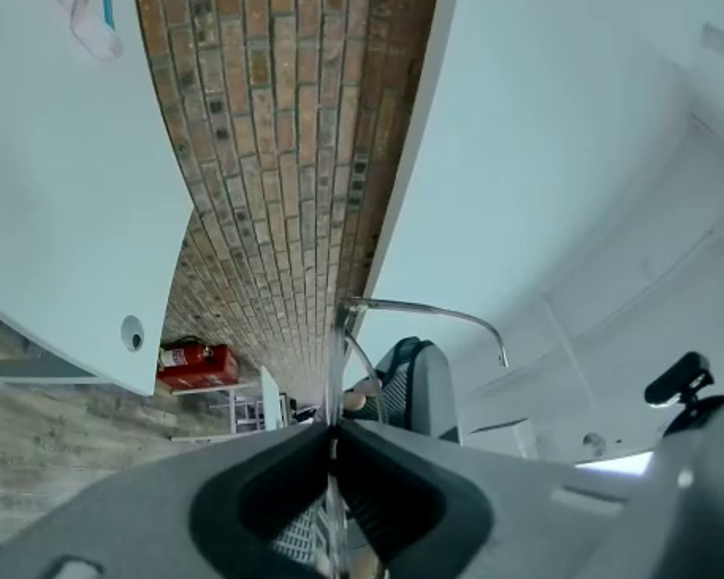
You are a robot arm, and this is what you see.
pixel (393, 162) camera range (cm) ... 76.8
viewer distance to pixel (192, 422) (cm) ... 158.7
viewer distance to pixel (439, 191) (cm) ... 73.5
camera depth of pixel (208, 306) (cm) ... 108.8
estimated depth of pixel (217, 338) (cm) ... 137.9
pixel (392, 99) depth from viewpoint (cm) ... 59.3
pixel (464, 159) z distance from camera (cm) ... 65.1
